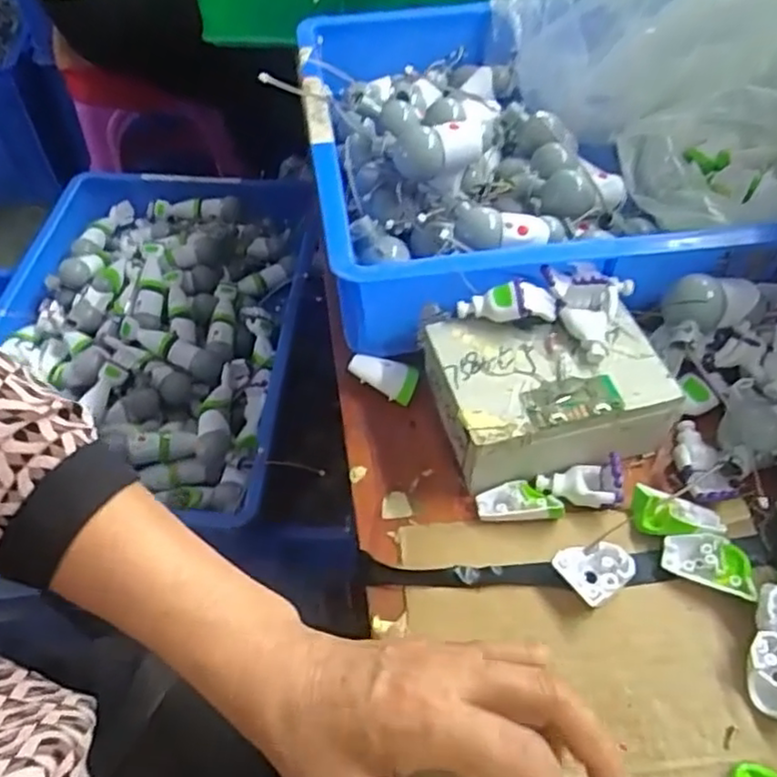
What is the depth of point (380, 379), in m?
0.42
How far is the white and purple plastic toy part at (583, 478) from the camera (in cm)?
37.2
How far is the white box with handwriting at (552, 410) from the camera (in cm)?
39.9
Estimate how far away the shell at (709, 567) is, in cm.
34.4
